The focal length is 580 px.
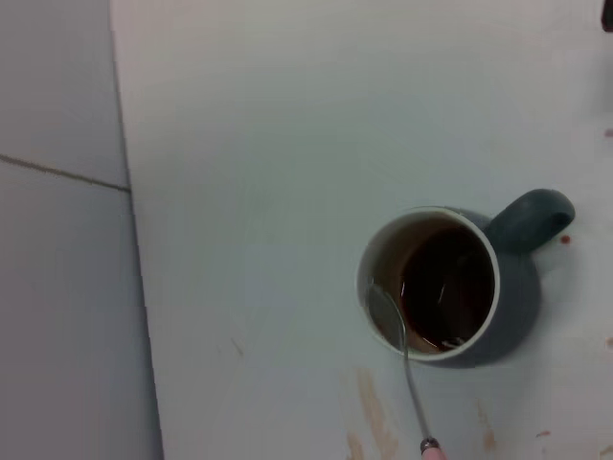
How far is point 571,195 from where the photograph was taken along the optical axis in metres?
0.350

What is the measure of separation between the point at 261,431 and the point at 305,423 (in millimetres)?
39

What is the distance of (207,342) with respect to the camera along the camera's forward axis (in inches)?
18.94

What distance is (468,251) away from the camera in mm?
367

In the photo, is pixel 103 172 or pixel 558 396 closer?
pixel 558 396

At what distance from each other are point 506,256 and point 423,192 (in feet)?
0.341

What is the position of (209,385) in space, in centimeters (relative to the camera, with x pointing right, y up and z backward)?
(-7.4, -12.4, -47.4)

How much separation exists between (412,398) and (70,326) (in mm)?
263

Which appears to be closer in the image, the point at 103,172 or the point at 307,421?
the point at 307,421

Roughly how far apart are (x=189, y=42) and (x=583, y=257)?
384 mm

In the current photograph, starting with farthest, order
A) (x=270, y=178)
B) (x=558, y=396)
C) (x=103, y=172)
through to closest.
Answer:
(x=103, y=172)
(x=270, y=178)
(x=558, y=396)

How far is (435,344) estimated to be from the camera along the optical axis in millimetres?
367

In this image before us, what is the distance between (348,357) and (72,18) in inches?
15.92

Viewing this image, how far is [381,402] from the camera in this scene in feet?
1.295

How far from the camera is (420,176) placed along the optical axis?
0.403 metres

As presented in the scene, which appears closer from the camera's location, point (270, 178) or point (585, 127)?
point (585, 127)

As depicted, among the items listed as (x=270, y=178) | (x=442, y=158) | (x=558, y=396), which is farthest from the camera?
(x=270, y=178)

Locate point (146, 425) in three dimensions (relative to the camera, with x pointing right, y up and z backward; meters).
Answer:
(-0.130, -0.163, -0.495)

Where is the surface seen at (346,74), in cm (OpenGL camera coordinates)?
(3.5, 12.1, -44.8)

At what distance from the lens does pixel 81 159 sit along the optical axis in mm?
511

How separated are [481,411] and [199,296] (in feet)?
0.794

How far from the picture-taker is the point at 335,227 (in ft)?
1.418

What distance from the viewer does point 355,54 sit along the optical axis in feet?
1.464
